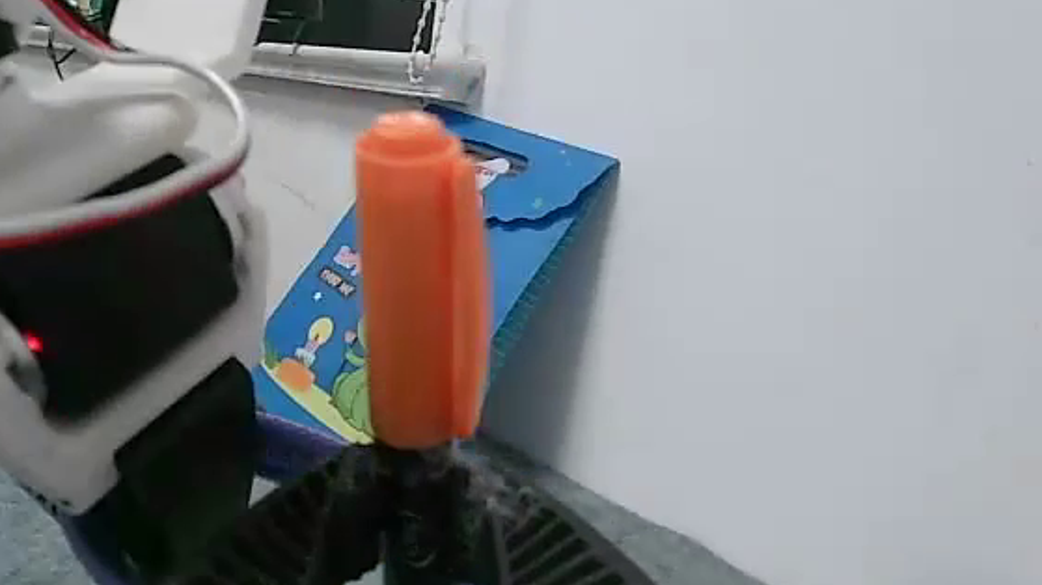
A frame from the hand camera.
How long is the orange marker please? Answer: 46mm
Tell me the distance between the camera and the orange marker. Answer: 107mm
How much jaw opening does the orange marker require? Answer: 18mm
